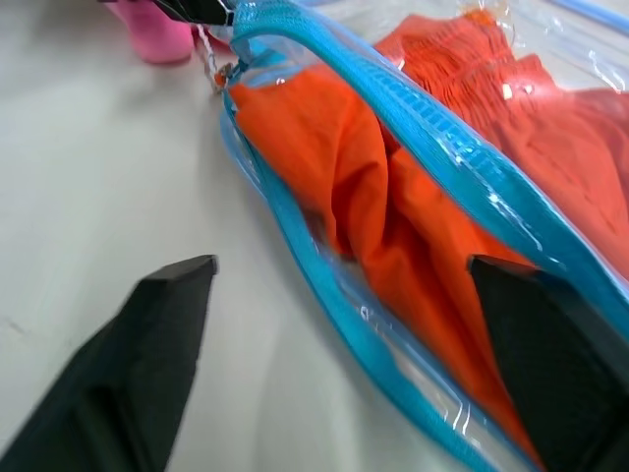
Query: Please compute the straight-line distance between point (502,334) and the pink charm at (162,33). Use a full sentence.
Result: As the crow flies, point (502,334) to the pink charm at (162,33) is 8.2 inches.
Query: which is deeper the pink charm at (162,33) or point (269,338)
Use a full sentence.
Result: Out of the pink charm at (162,33) and point (269,338), the one further from the camera is the pink charm at (162,33).
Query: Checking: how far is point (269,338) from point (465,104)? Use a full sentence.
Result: The direct distance between point (269,338) and point (465,104) works out to 5.6 inches.
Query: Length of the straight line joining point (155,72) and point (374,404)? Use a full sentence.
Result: Taking depth into account, point (155,72) and point (374,404) are 8.2 inches apart.
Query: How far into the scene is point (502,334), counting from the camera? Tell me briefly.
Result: The z-distance from the camera to point (502,334) is 3.4 inches.
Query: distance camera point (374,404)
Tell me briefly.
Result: The camera sees point (374,404) at a depth of 5.1 inches.
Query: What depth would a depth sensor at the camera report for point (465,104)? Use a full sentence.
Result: Relative to the camera, point (465,104) sits at a depth of 7.4 inches.
